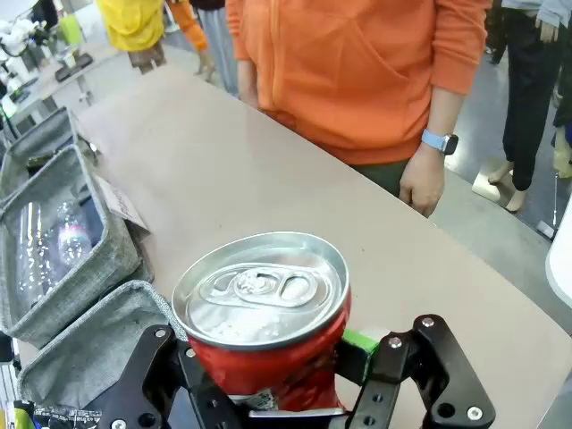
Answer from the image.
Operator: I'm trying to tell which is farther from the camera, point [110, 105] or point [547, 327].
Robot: Point [110, 105].
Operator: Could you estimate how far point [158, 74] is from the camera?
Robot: 1115 mm.
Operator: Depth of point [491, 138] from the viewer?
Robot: 1896 mm.
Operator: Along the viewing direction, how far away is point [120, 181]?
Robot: 611 mm.
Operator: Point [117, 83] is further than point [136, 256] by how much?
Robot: 1605 mm.
